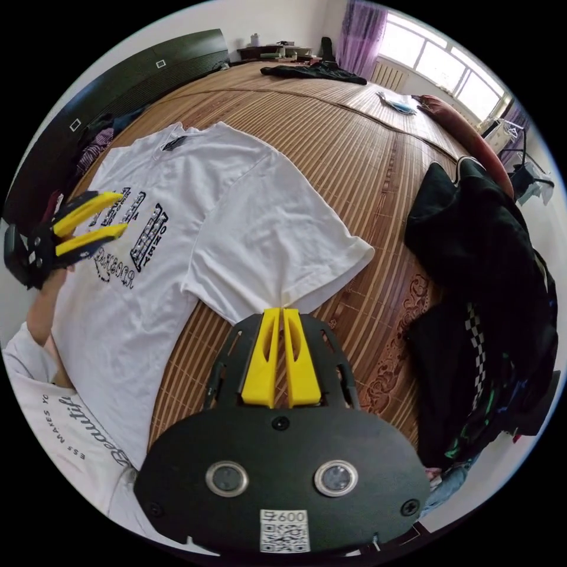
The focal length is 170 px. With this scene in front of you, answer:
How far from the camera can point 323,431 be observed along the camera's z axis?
41mm
